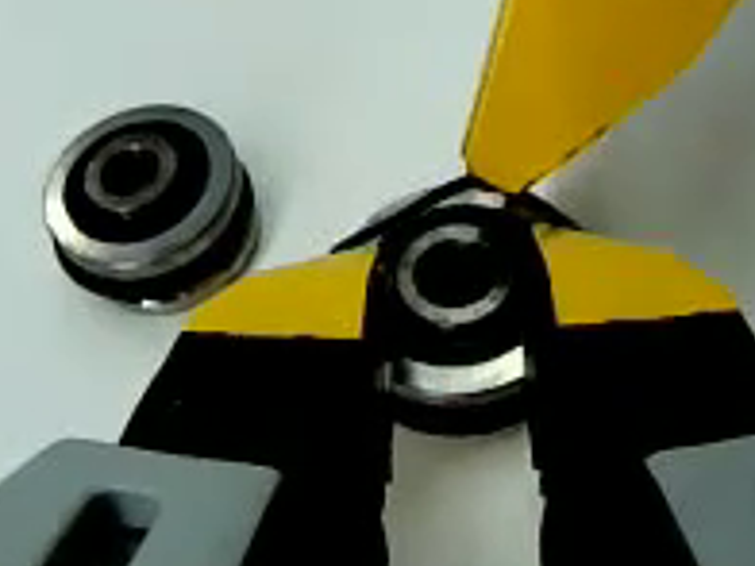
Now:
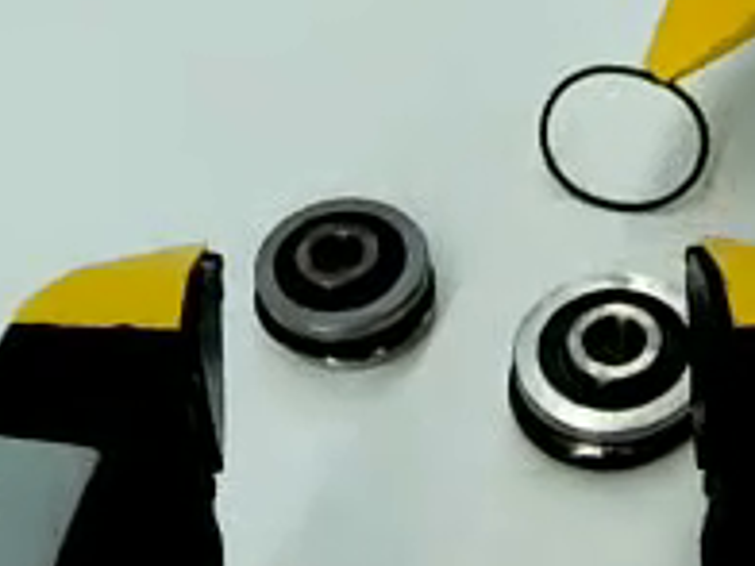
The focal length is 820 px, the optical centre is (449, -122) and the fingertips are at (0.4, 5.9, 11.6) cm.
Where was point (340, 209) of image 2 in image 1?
[139, 120]
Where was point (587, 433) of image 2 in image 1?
[427, 393]
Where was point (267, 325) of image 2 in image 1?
[64, 264]
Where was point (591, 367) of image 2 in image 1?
[426, 310]
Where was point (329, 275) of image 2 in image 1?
[122, 199]
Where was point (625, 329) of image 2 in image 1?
[468, 258]
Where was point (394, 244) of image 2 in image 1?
[196, 157]
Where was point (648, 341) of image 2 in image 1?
[495, 278]
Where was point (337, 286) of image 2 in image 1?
[132, 212]
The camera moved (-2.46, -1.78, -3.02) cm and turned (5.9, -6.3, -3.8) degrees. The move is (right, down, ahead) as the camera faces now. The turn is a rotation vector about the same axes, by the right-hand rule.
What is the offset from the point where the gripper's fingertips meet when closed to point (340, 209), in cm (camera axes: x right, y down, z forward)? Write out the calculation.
Same point in image 1: (139, 120)
Lens distortion: too large to triangulate
Estimated depth ≈ 19.0 cm
Right of the camera ≈ -2.7 cm
Down from the camera ≈ 8.2 cm
Offset = (right, down, depth) − fingertips = (-2.7, 8.2, 19.0) − (0.4, 5.9, 11.6) = (-3.1, 2.3, 7.4) cm
Between the fingers? no
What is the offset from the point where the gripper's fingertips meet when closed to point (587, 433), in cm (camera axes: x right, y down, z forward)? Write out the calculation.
Same point in image 1: (427, 393)
Lens distortion: too large to triangulate
Estimated depth ≈ 12.9 cm
Right of the camera ≈ 2.6 cm
Down from the camera ≈ 10.6 cm
Offset = (right, down, depth) − fingertips = (2.6, 10.6, 12.9) − (0.4, 5.9, 11.6) = (2.2, 4.7, 1.3) cm
Between the fingers? no
